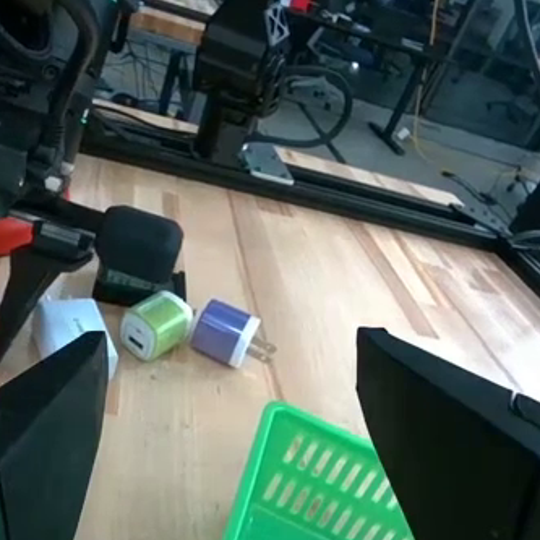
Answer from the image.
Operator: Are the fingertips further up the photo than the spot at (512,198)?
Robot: no
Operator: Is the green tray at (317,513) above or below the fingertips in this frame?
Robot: below
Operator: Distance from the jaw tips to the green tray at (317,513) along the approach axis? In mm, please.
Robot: 93
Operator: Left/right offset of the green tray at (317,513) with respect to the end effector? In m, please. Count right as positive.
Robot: +0.046
